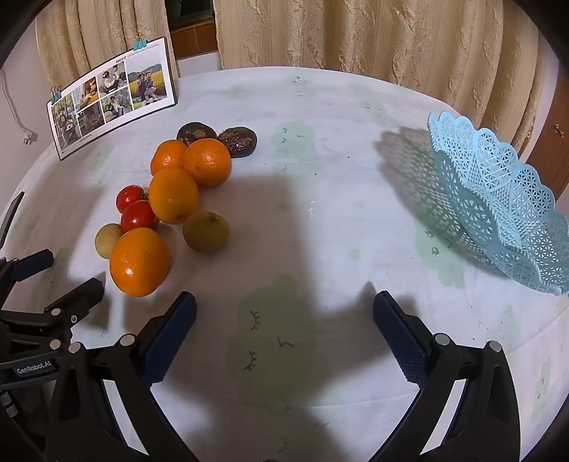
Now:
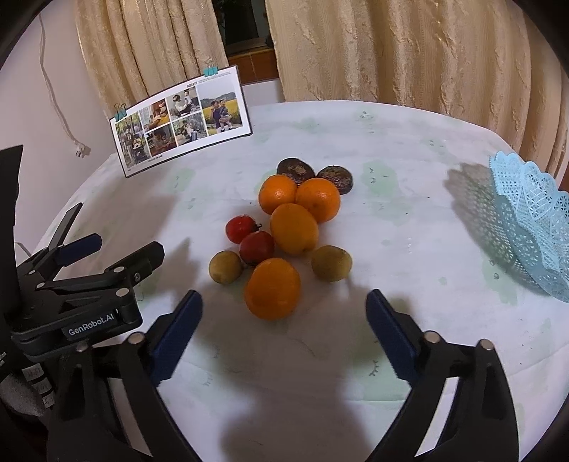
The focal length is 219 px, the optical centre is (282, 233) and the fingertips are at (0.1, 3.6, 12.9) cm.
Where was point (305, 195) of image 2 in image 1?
[188, 157]
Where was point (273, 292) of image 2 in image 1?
[125, 265]
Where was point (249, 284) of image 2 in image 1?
[112, 256]
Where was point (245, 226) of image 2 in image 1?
[132, 196]
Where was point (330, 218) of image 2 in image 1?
[221, 181]
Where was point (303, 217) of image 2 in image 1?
[178, 182]
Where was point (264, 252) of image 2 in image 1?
[134, 221]
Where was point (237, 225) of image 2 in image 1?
[124, 196]
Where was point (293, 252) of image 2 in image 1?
[166, 220]
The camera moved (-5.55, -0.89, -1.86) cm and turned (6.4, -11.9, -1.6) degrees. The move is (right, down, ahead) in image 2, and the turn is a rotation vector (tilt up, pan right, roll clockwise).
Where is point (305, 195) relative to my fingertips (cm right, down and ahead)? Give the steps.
In image 1: (188, 157)
Lens distortion: too large to triangulate
Depth by eye ≈ 18.4 cm
Right of the camera = (x − centre x) × depth / focal length = (305 − 282) × 18.4 / 219 = 1.9 cm
Down from the camera = (y − centre y) × depth / focal length = (195 − 233) × 18.4 / 219 = -3.2 cm
From the fingertips = (right, down, depth) − fingertips = (1.9, -3.2, 18.4) − (0.1, 3.6, 12.9) = (1.8, -6.8, 5.5) cm
Between the fingers? no
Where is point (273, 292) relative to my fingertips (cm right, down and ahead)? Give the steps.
In image 1: (125, 265)
Lens distortion: too large to triangulate
Depth by eye ≈ 12.5 cm
Right of the camera = (x − centre x) × depth / focal length = (273 − 282) × 12.5 / 219 = -0.5 cm
Down from the camera = (y − centre y) × depth / focal length = (292 − 233) × 12.5 / 219 = 3.4 cm
From the fingertips = (right, down, depth) − fingertips = (-0.5, 3.4, 12.5) − (0.1, 3.6, 12.9) = (-0.6, -0.2, -0.4) cm
Between the fingers? yes
